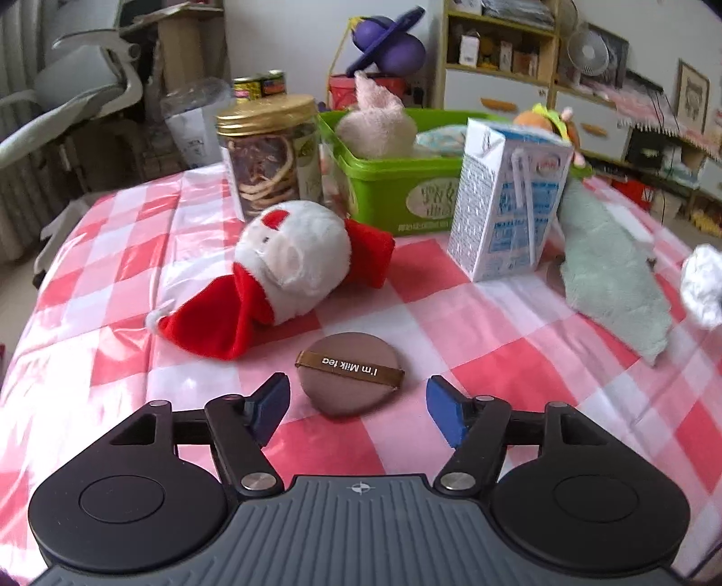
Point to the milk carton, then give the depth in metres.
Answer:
(506, 203), 0.189 metres

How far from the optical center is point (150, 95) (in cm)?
84.2

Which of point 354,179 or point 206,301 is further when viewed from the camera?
point 354,179

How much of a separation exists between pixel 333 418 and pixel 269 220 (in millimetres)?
115

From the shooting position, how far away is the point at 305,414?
0.525 ft

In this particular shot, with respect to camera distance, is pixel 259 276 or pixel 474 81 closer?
pixel 259 276

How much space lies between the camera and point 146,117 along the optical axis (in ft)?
3.028

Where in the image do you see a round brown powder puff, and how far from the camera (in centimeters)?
(350, 383), 16.4 centimeters

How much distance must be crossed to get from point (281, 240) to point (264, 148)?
3.94 inches

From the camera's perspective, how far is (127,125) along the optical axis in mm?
1030

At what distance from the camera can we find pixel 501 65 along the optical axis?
90.0 cm

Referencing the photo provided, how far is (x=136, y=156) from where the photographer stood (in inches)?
41.51

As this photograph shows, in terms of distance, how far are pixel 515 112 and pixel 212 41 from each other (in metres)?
1.226

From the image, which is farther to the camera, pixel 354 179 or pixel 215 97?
pixel 215 97

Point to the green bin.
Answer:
(393, 189)

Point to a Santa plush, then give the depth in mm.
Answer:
(289, 266), 176 mm

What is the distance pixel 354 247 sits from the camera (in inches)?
7.86

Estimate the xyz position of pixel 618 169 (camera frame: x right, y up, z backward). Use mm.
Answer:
(1059, 551, -995)

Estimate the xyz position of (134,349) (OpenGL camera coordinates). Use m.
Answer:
(-0.152, -0.031, -0.189)

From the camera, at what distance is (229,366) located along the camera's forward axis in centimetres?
18.2

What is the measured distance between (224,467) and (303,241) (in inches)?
5.20

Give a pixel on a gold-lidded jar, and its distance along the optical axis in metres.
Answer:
(266, 158), 0.232 metres
